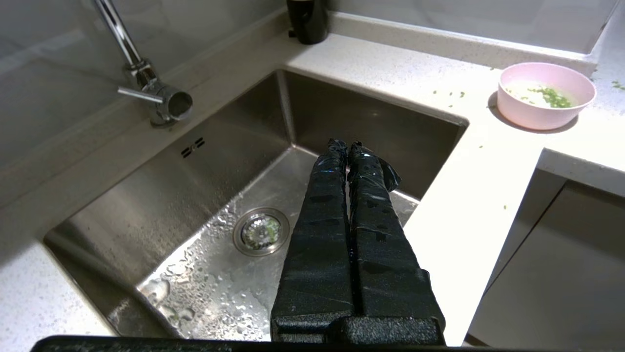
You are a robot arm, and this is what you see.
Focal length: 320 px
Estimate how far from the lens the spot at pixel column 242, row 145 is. roughly 65.8 cm
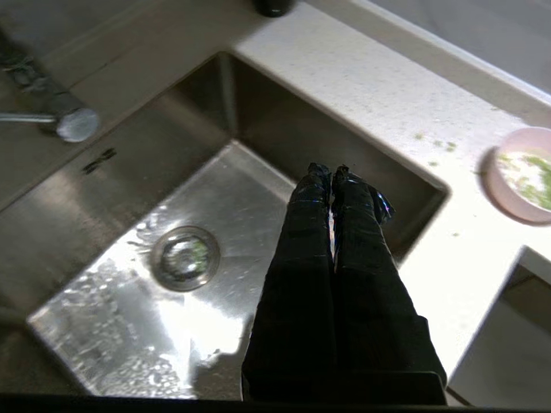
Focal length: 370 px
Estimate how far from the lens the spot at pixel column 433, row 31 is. roughly 51.7 cm
